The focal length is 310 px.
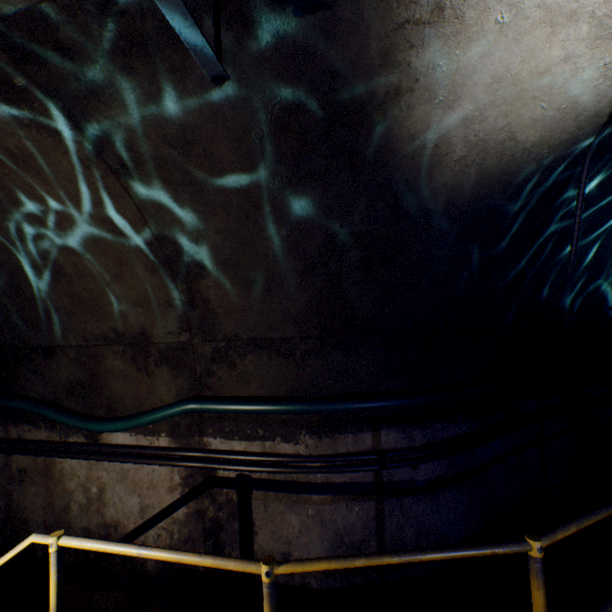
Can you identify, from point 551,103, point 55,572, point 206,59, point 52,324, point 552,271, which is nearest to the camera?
point 206,59

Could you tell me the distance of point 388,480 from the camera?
284 cm

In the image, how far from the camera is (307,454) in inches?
110

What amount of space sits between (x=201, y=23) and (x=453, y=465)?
3.88m

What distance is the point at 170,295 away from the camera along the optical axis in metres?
2.90

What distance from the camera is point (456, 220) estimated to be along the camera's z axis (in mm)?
2508

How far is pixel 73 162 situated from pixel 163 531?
346 cm

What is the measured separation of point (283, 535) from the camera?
2.83 m

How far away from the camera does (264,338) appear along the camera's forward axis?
2.84m

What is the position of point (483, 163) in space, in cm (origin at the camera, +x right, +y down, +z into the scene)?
(128, -103, 221)

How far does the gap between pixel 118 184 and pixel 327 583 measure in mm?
3781

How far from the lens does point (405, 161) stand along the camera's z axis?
2.10 meters

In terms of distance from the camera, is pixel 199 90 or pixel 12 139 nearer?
pixel 199 90

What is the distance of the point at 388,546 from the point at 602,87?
12.6 ft

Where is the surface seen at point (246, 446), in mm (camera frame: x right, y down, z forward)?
(-574, 1347, 2941)

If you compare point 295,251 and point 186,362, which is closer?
point 295,251

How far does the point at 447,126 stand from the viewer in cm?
194

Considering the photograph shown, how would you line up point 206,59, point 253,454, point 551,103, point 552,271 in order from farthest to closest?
point 552,271 > point 253,454 > point 551,103 > point 206,59

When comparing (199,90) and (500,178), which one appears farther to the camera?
(500,178)

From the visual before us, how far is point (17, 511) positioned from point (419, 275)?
520cm

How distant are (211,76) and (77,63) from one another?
0.96 m

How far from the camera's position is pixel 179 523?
3.09 m

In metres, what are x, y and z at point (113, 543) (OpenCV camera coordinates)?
(-1.03, 1.26, 1.63)
